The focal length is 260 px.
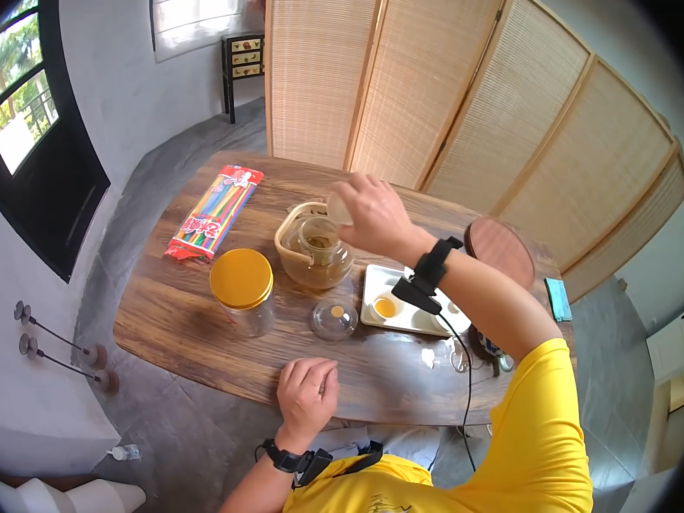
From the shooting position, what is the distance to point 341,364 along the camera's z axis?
430 millimetres

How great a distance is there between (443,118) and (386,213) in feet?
2.578

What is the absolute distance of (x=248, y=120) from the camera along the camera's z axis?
202.8 cm

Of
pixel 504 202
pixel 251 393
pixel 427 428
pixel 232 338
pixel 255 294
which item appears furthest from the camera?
pixel 504 202

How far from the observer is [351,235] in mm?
377

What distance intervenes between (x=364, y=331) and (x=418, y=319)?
108mm

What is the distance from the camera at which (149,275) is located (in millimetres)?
455

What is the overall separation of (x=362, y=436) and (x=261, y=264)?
0.492 meters

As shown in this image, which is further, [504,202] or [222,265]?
[504,202]

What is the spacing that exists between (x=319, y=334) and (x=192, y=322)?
236 mm

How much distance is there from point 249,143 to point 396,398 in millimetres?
2099

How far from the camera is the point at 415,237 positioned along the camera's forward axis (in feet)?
1.070

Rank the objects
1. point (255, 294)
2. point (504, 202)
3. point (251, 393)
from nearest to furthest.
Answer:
point (255, 294)
point (251, 393)
point (504, 202)

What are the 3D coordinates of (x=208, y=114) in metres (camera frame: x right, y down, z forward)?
(-1.099, -1.210, 1.769)

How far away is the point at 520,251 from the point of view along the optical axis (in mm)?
657

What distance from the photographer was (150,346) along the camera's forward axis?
1.207 ft

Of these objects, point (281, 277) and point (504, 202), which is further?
point (504, 202)

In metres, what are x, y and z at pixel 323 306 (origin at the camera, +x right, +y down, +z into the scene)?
(-0.033, 0.093, 0.481)

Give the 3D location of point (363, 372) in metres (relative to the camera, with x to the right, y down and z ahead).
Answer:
(0.039, 0.201, 0.427)

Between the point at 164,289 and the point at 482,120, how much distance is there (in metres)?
1.144

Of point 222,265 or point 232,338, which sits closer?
point 222,265

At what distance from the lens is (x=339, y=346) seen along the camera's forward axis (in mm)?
446

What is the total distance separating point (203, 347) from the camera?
39.5 centimetres
